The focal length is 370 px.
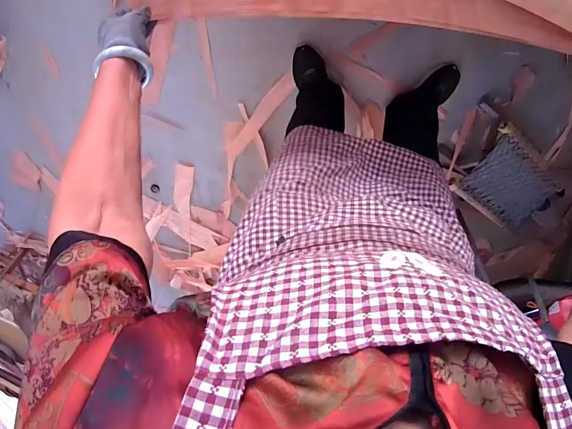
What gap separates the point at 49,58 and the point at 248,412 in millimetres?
1499

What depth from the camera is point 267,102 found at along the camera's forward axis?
1108 millimetres

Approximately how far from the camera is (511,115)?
100.9 centimetres

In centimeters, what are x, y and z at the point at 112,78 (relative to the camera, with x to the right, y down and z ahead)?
(-18.0, -13.6, 33.1)

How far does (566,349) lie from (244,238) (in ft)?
1.39

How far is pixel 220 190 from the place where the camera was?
1.32 metres

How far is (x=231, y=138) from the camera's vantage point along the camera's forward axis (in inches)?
46.71

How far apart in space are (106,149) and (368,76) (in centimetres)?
91.6

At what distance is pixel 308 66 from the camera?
1.01 m

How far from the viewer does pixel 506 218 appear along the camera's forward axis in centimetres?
99.5

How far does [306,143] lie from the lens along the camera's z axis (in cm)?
63.5

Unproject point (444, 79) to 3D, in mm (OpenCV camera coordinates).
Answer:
(461, -385, 947)

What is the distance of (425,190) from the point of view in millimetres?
597

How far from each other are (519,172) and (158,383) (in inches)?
41.08

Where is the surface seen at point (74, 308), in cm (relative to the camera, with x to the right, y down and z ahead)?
(-12.9, 5.9, 19.4)

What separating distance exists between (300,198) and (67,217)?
34.7cm

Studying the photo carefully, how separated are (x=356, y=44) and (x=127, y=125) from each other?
0.87 metres

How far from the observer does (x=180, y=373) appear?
174 millimetres
